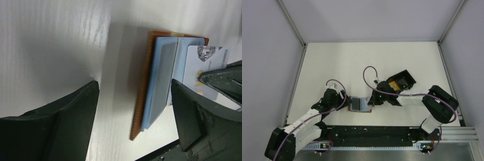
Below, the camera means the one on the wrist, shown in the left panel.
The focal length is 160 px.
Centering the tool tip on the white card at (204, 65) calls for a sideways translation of 9.4 cm to the right.
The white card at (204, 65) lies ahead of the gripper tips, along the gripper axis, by 5.4 cm.
